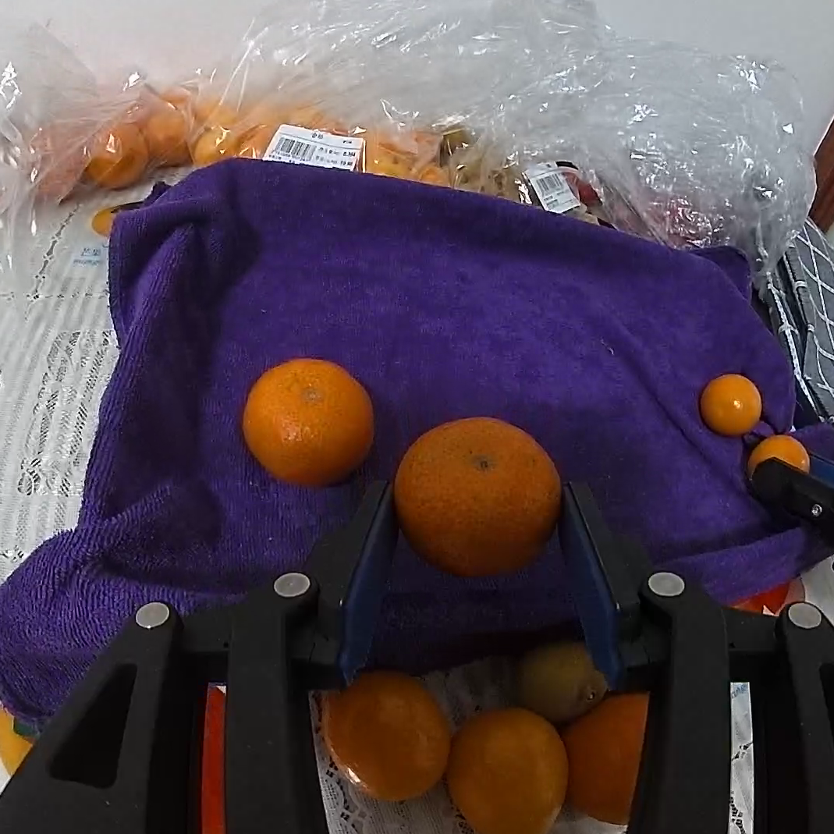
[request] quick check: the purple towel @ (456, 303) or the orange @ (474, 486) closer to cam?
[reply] orange
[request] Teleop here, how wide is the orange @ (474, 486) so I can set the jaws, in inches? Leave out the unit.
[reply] 1.5
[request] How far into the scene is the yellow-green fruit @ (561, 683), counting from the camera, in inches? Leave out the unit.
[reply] 4.3
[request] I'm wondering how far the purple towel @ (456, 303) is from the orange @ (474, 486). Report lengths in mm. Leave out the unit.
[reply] 142
